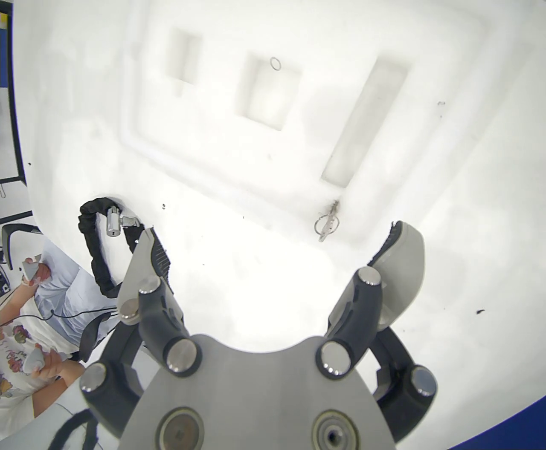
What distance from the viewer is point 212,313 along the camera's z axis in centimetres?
34.0

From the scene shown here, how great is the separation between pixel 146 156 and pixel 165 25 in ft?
0.537

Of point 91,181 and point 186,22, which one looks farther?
point 91,181

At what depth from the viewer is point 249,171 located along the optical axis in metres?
0.192

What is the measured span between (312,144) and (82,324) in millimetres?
927

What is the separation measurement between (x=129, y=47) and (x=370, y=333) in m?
0.374

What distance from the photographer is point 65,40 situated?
0.280 m

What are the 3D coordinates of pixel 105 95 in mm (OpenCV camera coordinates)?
(-232, -176, 282)

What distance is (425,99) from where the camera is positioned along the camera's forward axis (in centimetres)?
12.7

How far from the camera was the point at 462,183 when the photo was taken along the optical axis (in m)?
0.158

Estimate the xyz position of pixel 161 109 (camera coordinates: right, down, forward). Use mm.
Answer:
(-107, -112, 208)

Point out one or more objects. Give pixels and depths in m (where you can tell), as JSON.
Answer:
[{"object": "small loose ring", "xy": [276, 63]}, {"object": "foam tray", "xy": [213, 161], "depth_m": 0.203}, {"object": "small key", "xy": [328, 225], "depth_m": 0.174}]

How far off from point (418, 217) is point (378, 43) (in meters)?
0.145

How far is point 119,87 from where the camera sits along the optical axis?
0.268 meters

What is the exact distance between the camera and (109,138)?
30.5 cm

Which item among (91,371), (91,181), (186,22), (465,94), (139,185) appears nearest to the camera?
(91,371)

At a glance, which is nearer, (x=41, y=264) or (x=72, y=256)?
(x=72, y=256)

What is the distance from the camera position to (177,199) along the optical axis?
290mm
